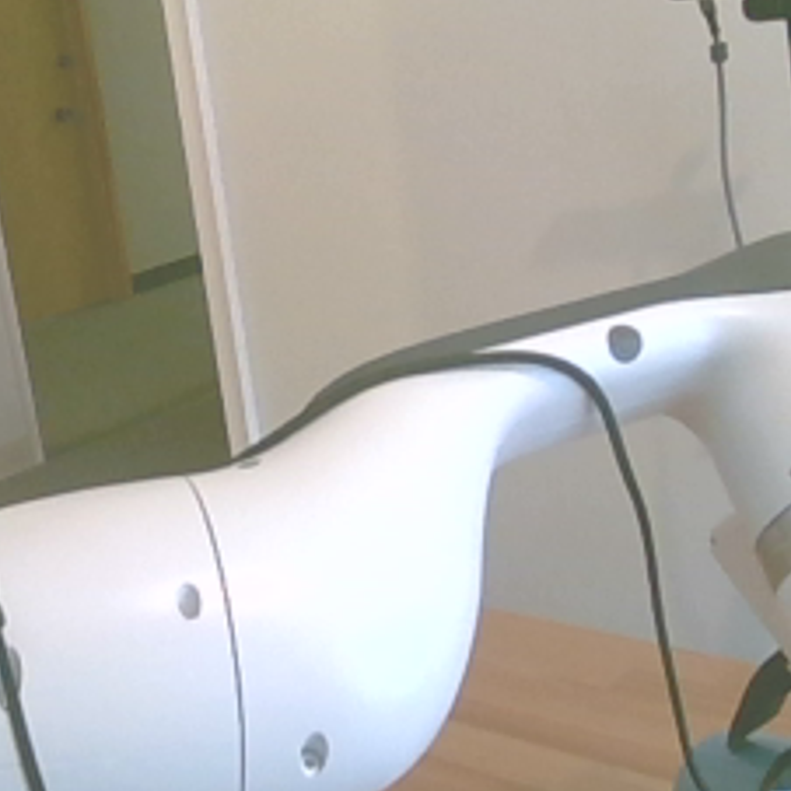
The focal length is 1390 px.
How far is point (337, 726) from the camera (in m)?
0.379
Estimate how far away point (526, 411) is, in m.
0.479
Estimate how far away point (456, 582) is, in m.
0.404
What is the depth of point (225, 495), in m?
0.402
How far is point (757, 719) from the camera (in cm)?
71.8
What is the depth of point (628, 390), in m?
0.506
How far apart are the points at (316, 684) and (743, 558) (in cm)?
37.1
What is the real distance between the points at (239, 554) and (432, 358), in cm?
11.9
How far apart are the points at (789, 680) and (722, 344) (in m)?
0.256
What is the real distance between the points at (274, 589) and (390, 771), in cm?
6.6
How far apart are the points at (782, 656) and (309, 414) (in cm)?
34.6
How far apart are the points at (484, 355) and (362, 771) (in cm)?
15.2
